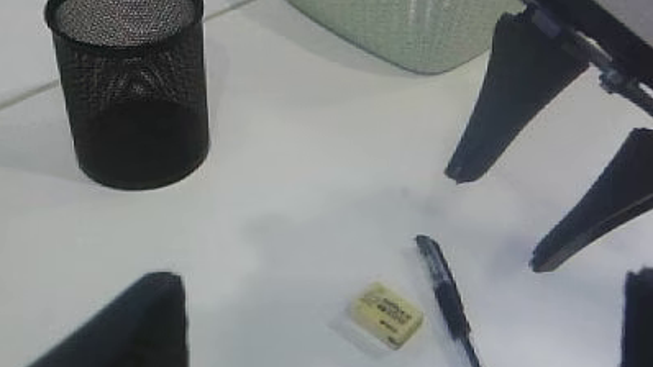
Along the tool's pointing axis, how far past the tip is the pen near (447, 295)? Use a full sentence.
Projected onto the approach axis, the distance from the fingertips to the pen near (447, 295) comes to 26.8 cm.
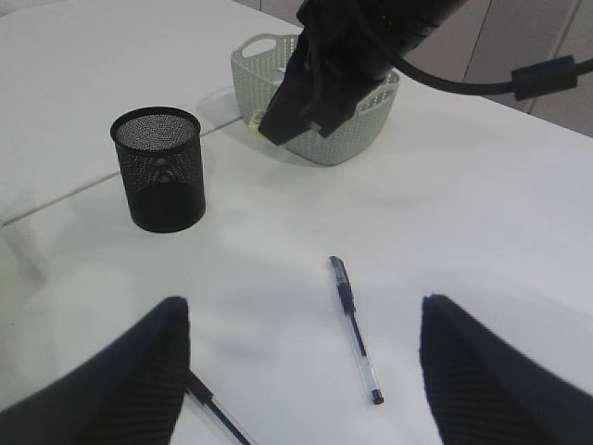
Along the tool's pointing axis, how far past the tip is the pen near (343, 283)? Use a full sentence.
Projected onto the approach axis, the distance from the fingertips to the pen near (343, 283) comes to 28.0 cm.
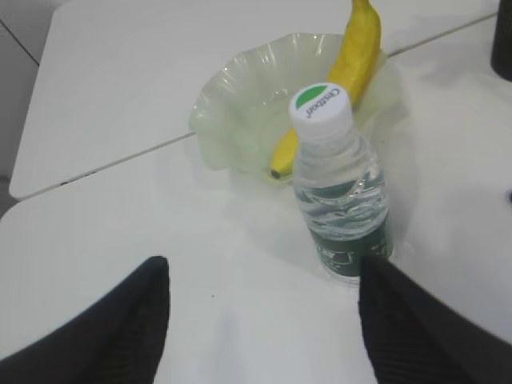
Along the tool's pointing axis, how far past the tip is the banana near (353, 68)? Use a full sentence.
Projected onto the approach axis, the distance from the fingertips to the banana near (353, 68) comes to 31.1 cm.
